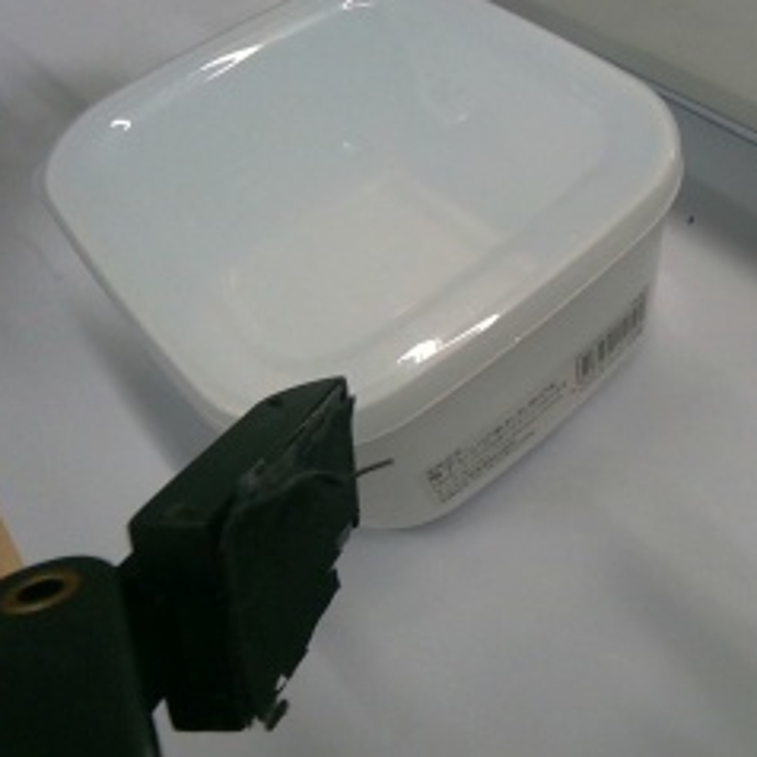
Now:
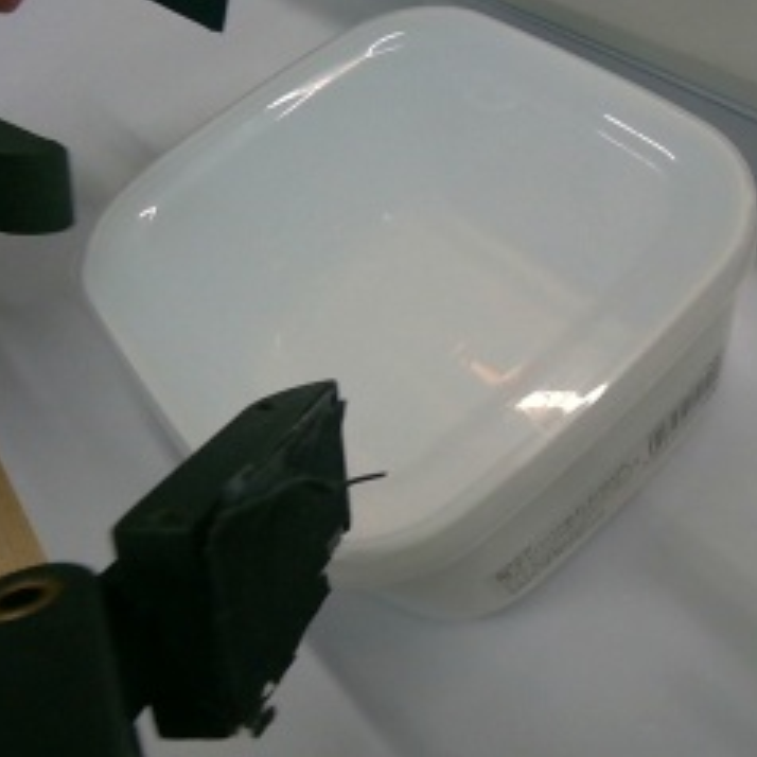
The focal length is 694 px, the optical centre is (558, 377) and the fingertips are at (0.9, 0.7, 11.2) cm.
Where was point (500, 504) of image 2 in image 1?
[432, 385]
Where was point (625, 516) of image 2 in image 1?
[554, 443]
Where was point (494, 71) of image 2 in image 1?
[457, 28]
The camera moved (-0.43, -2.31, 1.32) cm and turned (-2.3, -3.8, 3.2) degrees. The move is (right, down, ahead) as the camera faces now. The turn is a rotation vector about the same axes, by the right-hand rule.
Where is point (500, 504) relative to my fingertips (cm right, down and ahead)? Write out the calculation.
Match in image 1: (432, 385)
Lens distortion: small
Without the rotation = (432, 385) rotated by (2.3, 3.8, -3.2) degrees = (479, 363)
Shift in y = 363 - 504 = -141 px
Pixels from centre = 363 - 377 = -14 px
Depth = (focal length * move down - pixels from centre * move ahead) / shift = (694 * (-2.31) - (-14) * 1.32) / (-141) = (-1603.14 - (-18.48)) / (-141) = -1584.66 / (-141) = 11.2 cm
Right of the camera = (x - centre x) * depth / focal length = (500 - 558) * 11.2 / 694 = -0.9 cm
Down from the camera = (y - centre y) * depth / focal length = (504 - 377) * 11.2 / 694 = 2.0 cm
Offset = (right, down, depth) - fingertips = (-0.9, 2.0, 11.2) - (0.9, 0.7, 11.2) = (-1.8, 1.3, 0.0) cm
Between the fingers? maybe
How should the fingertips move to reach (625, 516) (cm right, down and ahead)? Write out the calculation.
Match in image 1: (554, 443)
Lens distortion: small
Without the rotation = (554, 443) rotated by (2.3, 3.8, -3.2) degrees = (603, 414)
Shift in y = 414 - 516 = -102 px
Pixels from centre = 414 - 377 = 37 px
Depth = (focal length * move down - pixels from centre * move ahead) / shift = (694 * (-2.31) - 37 * 1.32) / (-102) = (-1603.14 - 48.84) / (-102) = -1651.98 / (-102) = 16.2 cm
Right of the camera = (x - centre x) * depth / focal length = (625 - 558) * 16.2 / 694 = 1.6 cm
Down from the camera = (y - centre y) * depth / focal length = (516 - 377) * 16.2 / 694 = 3.2 cm
Offset = (right, down, depth) - fingertips = (1.6, 3.2, 16.2) - (0.9, 0.7, 11.2) = (0.7, 2.5, 5.0) cm
Between the fingers? no
